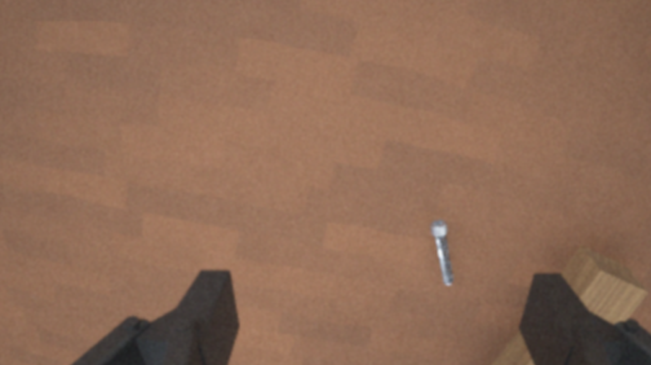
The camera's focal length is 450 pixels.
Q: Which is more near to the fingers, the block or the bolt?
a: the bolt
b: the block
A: a: the bolt
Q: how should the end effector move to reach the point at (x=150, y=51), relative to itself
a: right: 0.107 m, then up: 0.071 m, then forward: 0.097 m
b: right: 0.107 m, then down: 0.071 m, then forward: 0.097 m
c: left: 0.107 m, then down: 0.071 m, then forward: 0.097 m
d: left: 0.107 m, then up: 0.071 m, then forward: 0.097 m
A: d: left: 0.107 m, then up: 0.071 m, then forward: 0.097 m
